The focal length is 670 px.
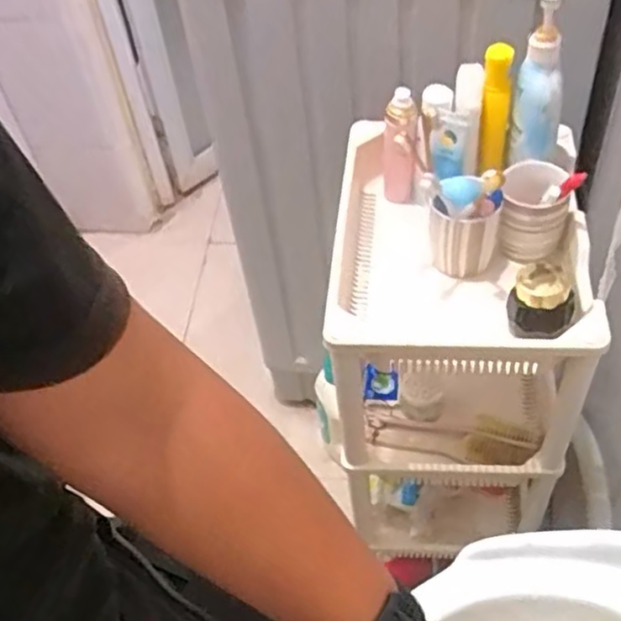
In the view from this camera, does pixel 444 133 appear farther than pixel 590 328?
Yes

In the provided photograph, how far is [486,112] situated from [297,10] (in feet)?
1.01

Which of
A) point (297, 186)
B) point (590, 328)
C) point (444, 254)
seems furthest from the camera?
point (297, 186)

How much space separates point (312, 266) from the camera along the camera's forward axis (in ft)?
4.09

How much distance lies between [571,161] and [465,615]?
593 mm

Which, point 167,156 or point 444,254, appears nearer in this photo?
point 444,254

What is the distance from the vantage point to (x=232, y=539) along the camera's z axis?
12.38 inches

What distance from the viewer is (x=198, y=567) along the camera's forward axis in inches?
13.15

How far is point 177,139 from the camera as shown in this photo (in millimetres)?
2042

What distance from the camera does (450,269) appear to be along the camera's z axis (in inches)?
32.69

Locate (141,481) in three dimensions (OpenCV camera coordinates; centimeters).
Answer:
(-7.6, 7.9, 30.5)

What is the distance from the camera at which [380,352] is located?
680 mm

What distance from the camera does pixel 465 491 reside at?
1036 millimetres

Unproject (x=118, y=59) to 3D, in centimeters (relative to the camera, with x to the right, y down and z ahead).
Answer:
(-44.2, -56.9, 188.4)

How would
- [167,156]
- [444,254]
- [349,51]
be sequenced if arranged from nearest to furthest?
[444,254] < [349,51] < [167,156]

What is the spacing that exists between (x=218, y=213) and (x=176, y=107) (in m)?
0.28

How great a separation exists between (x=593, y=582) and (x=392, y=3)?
0.80 meters

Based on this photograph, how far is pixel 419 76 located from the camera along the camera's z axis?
1.03 metres

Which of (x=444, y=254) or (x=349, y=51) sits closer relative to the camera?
(x=444, y=254)

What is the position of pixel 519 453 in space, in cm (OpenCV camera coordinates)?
(28.3, 19.1, 85.6)

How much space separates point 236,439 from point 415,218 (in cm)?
64.3

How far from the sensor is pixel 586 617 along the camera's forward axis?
19.77 inches

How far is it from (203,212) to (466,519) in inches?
53.34
